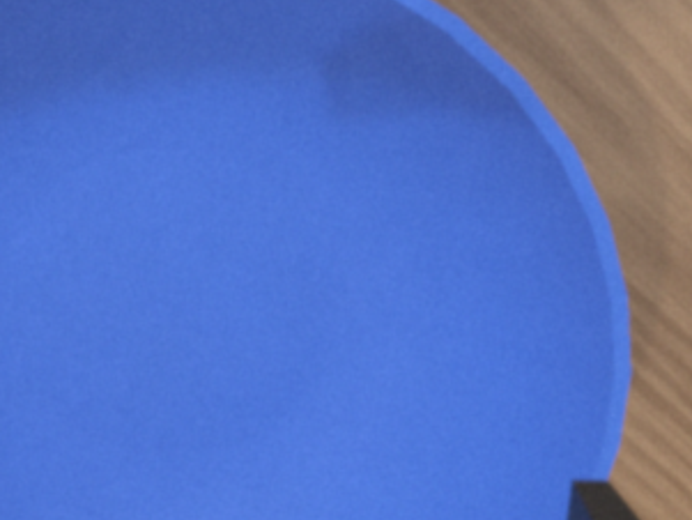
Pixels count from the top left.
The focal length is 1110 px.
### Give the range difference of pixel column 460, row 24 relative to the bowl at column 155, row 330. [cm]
-6.2cm.

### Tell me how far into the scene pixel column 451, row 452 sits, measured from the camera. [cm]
24.8cm.

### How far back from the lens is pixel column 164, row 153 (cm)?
23.1cm.

